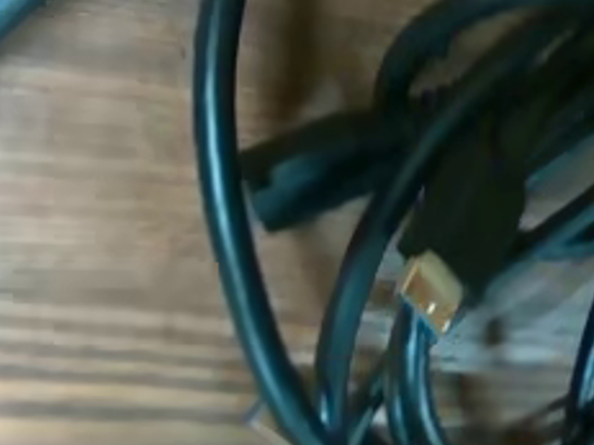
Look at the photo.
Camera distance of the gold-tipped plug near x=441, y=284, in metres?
approximately 0.111 m
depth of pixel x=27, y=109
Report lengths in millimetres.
approximately 132 mm
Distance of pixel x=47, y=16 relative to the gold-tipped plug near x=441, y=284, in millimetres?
approximately 69 mm
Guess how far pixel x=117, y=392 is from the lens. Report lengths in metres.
approximately 0.152 m
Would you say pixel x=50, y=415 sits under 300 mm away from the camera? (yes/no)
yes
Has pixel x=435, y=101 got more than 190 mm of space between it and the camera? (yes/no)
no
